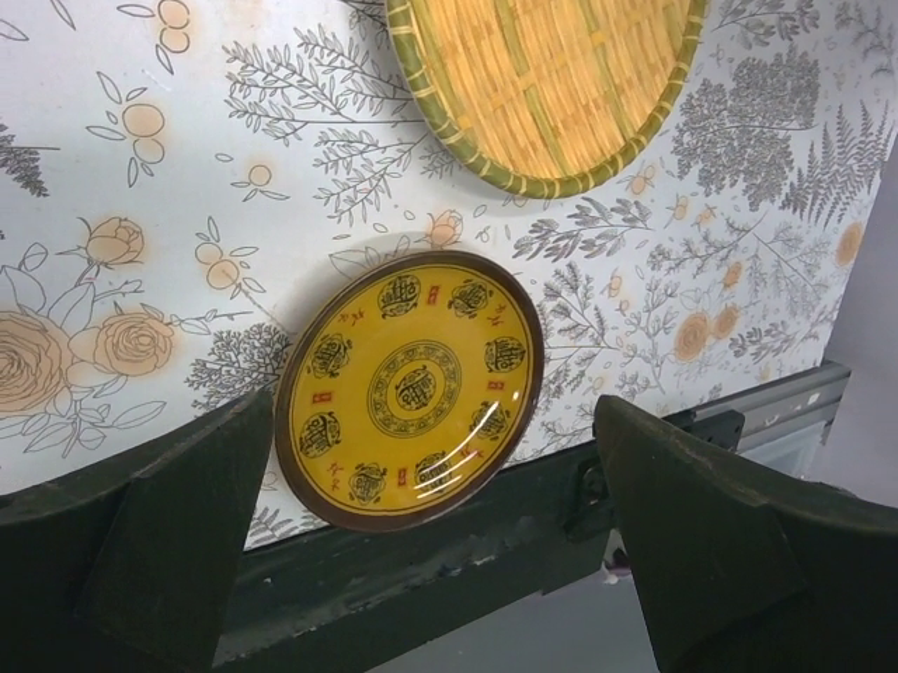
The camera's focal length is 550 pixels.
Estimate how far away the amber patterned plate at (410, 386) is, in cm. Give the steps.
Physical size: about 14.8 cm
Edge pixels: (321, 516), (497, 265)
Size in pixels = sqrt((497 - 321)^2 + (516 - 265)^2) = 307 px
Depth = focal length * physical size / size in pixels = 550 * 14.8 / 307 = 26.5 cm
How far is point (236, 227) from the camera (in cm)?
21.7
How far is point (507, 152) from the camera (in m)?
0.25
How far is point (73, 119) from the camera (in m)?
0.18
